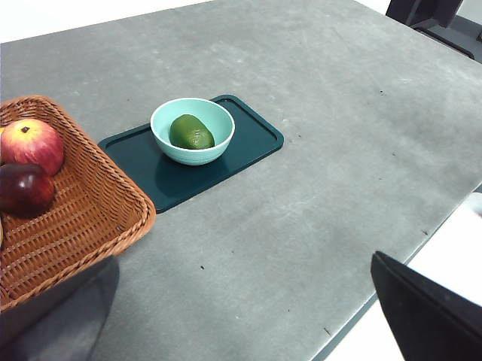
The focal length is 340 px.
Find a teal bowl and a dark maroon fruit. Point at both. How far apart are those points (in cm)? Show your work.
Teal bowl: pixel (186, 156), depth ≈ 48.3 cm
Dark maroon fruit: pixel (24, 189), depth ≈ 38.2 cm
Difference across the image ≈ 16.7 cm
Depth difference = 48.3 - 38.2 = 10.1 cm
Straight-line distance = √(difference across the image² + depth difference²) = √(16.7² + 10.1²) = 19.5 cm
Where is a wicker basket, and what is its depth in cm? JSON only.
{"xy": [83, 226], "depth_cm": 42.1}
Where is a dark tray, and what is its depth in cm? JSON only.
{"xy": [248, 138], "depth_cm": 58.1}
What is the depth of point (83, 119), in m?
0.564
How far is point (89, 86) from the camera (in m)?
0.624
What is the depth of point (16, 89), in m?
0.593
